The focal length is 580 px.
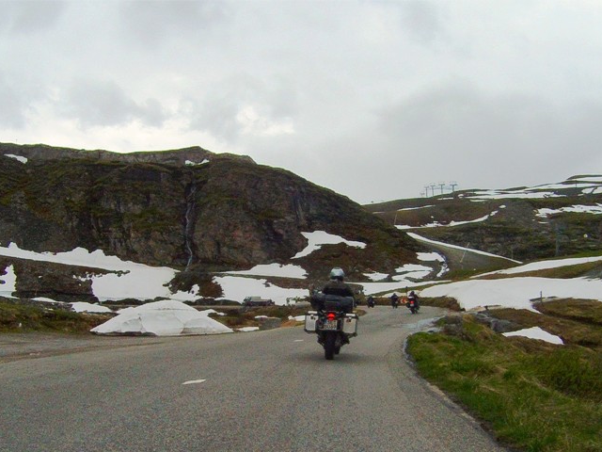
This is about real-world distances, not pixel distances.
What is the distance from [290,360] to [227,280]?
6181 centimetres

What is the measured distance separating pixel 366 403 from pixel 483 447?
2152 millimetres

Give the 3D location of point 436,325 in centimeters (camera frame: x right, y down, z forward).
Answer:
(537, 396, 2378)

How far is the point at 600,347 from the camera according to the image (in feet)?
74.5

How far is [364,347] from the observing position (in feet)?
53.4

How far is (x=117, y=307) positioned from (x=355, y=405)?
51.4 m

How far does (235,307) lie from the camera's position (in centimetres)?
5215

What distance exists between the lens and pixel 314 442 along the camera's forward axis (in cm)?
531

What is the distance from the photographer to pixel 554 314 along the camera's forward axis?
109 ft

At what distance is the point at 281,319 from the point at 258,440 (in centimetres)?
3295

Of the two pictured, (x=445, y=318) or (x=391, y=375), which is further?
(x=445, y=318)

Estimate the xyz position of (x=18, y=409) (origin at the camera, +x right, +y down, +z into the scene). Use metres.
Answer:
(-3.09, 2.00, 6.18)

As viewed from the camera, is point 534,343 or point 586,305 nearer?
point 534,343

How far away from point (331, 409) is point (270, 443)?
1882mm

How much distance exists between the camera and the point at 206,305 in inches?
2278

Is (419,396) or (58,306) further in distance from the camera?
(58,306)

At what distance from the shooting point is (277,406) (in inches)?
274

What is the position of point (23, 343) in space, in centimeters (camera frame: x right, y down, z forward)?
(-849, 359, 1734)

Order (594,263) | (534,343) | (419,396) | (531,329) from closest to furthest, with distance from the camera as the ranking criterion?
(419,396) → (534,343) → (531,329) → (594,263)

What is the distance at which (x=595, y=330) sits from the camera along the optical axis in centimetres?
2640

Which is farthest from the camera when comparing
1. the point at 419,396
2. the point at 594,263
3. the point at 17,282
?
the point at 17,282

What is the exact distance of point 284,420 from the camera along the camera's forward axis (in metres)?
6.17

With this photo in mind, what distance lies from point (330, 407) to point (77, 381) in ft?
12.5
